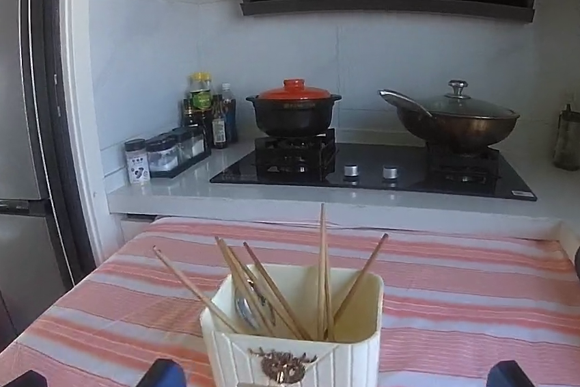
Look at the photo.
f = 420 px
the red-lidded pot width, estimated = 0.203 m
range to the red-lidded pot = 1.009 m
